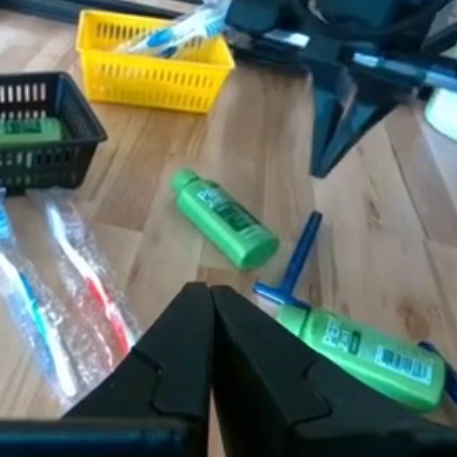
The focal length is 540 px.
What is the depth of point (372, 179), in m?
0.510
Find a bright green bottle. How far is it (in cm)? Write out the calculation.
Position in the image: (219, 217)
Edge pixels: (203, 233), (235, 202)
Apparent span = sqrt((235 - 203)**2 + (233 - 202)**2) = 45 px
Actual span ~ 3.4 cm
Distance from the camera = focal length * actual span / apparent span = 540 * 3.4 / 45 = 40.8 cm
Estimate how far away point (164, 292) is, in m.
0.357
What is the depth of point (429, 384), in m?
0.303
